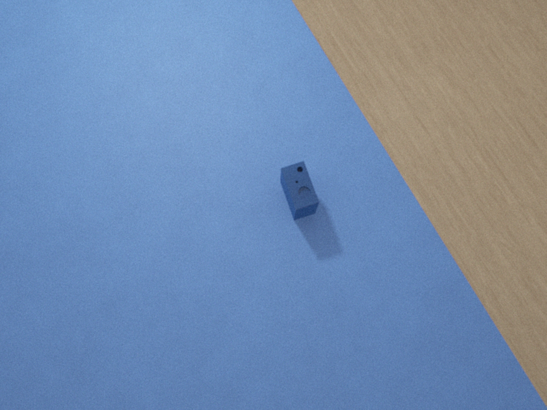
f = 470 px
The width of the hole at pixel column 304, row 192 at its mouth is 2cm.
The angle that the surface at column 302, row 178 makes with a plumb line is 89°.
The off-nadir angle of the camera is 15°.
